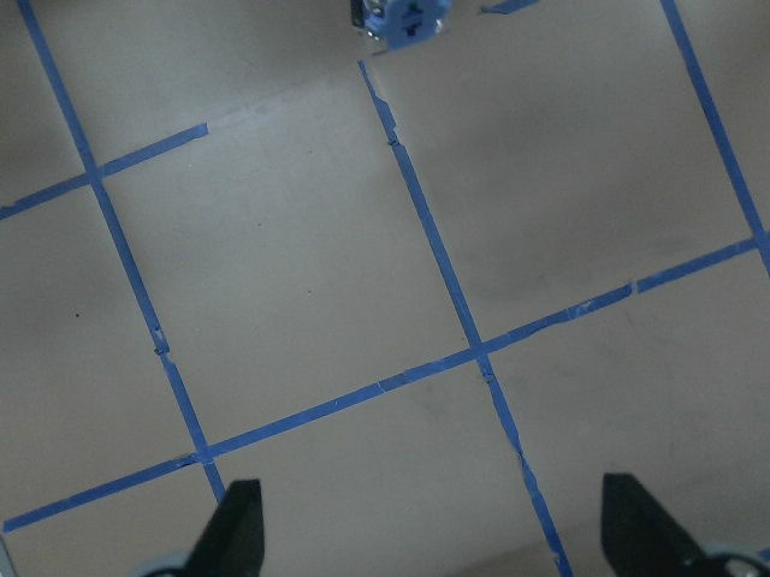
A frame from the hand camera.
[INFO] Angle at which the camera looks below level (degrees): 87
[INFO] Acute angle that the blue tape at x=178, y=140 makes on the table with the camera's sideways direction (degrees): 22
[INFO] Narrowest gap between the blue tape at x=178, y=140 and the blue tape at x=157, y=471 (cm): 23.7
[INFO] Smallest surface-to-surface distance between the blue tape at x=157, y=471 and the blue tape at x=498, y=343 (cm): 25.3
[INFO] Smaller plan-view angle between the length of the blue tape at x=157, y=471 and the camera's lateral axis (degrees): 21
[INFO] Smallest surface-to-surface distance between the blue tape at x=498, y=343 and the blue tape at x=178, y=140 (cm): 28.0
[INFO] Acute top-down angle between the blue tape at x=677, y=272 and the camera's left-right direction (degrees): 22
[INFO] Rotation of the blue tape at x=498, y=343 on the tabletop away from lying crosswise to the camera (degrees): 23
